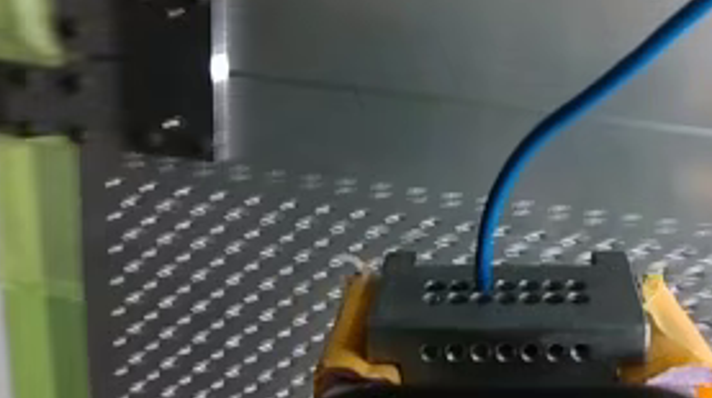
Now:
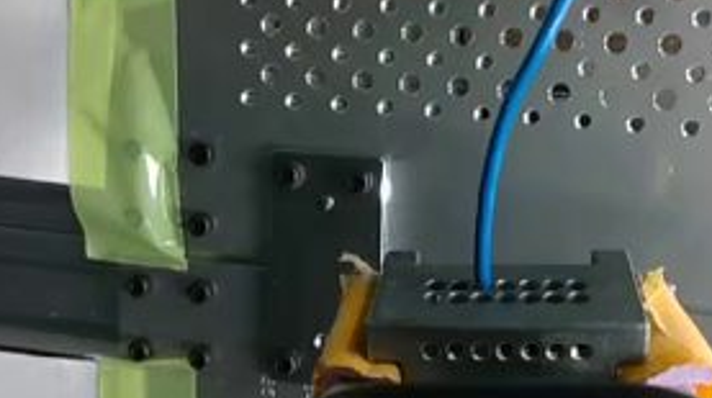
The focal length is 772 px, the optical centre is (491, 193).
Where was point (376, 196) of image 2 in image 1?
[207, 8]
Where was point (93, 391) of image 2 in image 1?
out of view
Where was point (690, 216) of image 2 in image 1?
[445, 27]
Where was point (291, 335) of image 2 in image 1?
[149, 117]
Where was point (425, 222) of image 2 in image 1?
[251, 29]
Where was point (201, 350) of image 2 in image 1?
[78, 130]
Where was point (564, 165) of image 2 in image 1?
out of view
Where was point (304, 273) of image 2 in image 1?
[156, 68]
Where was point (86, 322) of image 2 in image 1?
out of view
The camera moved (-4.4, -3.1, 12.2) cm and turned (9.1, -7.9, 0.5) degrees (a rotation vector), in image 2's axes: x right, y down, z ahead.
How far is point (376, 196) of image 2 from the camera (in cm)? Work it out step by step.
Match in image 1: (207, 8)
Lens distortion: small
With the camera's turn undone = (207, 8) rotated by (-9.1, 7.9, -0.5) degrees = (327, 141)
Parallax in y = 141 - 196 = -55 px
Pixels from centre = 141 - 193 = -52 px
Depth = (focal length * move down - pixels from centre * move ahead) / parallax = (772 * (-3.1) - (-52) * 12.2) / (-55) = (-2393.2 - (-634.4)) / (-55) = -1758.8 / (-55) = 32.0 cm
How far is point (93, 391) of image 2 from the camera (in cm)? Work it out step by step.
Match in image 1: out of view, so can't triangulate
Depth: about 36.0 cm
